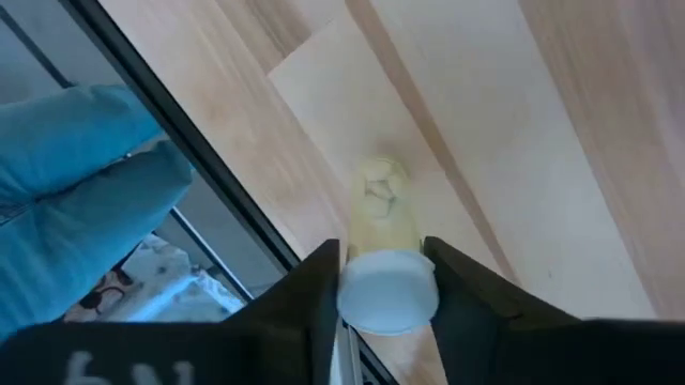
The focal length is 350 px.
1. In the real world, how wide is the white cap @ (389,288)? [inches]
1.0
